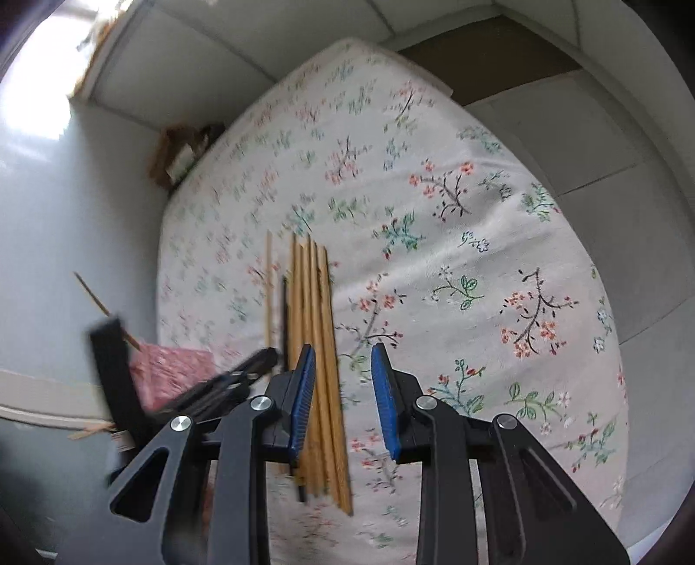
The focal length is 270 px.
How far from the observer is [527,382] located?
0.418 feet

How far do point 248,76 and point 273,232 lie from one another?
2.332ft

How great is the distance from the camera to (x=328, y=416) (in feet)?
0.664

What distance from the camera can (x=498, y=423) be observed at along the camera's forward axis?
65mm

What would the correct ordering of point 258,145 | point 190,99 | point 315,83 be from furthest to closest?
1. point 190,99
2. point 258,145
3. point 315,83

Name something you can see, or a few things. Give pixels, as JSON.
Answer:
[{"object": "stick", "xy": [97, 301]}, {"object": "cardboard box", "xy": [178, 151]}]

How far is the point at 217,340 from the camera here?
0.315 m

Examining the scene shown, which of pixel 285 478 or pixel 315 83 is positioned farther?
pixel 315 83

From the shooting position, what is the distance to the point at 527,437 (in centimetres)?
5.6

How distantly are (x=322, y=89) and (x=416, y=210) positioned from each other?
238 mm

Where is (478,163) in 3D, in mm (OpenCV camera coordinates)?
(102, -94, 168)

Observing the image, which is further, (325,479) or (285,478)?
(285,478)

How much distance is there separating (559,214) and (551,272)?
1.82 inches

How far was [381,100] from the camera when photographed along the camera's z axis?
22.9cm

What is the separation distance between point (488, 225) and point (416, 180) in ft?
0.229

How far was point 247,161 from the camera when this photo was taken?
346 mm

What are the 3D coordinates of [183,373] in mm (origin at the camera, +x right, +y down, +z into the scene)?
(-189, 100, 265)

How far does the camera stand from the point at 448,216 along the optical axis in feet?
0.586
